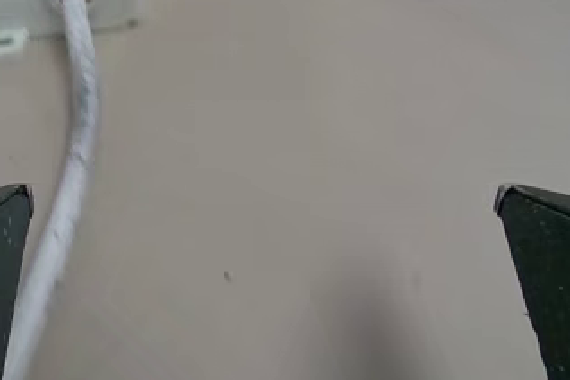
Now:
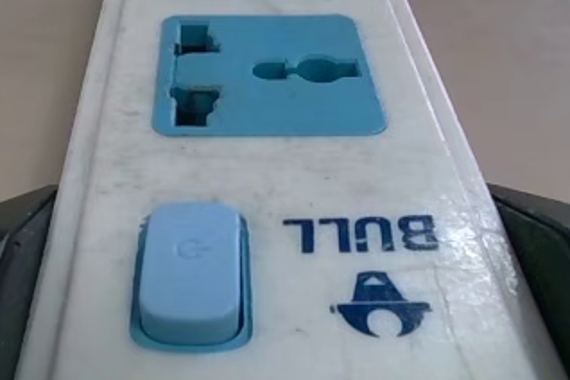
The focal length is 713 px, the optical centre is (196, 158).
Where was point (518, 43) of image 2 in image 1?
out of view
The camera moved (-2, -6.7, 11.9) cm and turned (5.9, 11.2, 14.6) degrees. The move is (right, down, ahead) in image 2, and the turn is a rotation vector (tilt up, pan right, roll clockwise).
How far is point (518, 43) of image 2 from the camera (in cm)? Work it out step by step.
Same point in image 1: out of view, so can't triangulate
Depth ~ 17.2 cm
